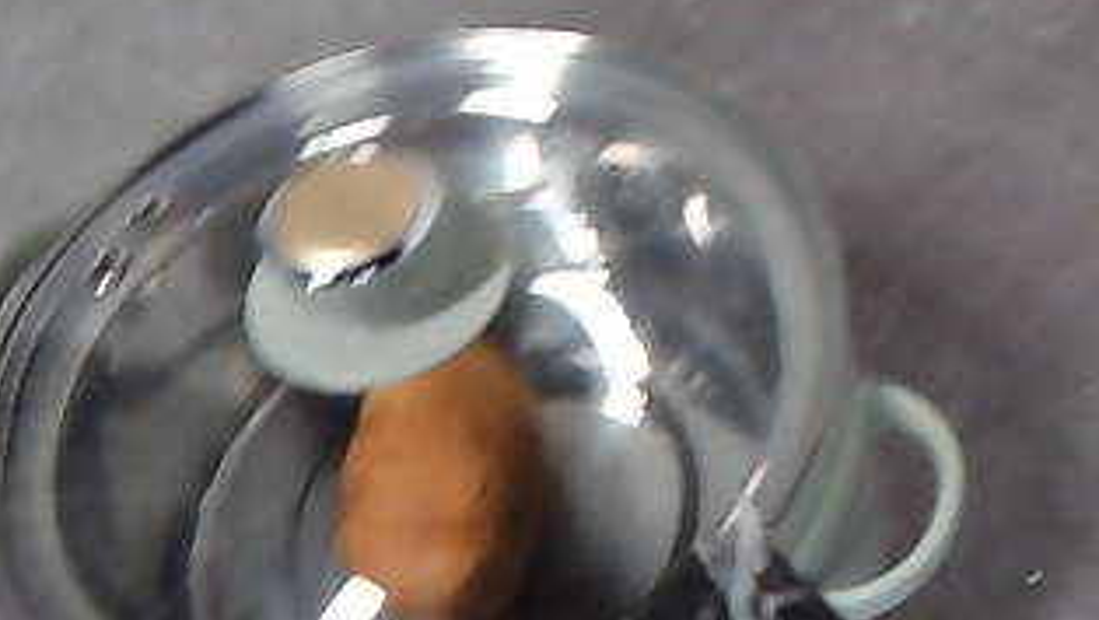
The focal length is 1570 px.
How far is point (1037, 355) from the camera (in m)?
0.57
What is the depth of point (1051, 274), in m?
0.59
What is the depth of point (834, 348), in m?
0.41
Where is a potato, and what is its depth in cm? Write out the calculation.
Pixel: (442, 464)
Opposite edges: (343, 476), (542, 494)
Size in pixels = √((542 − 343)² + (494 − 476)²) = 200 px
Physical size ≈ 5.7 cm
Distance from the camera = focal length × physical size / size in pixels = 1570 × 5.7 / 200 = 44.7 cm
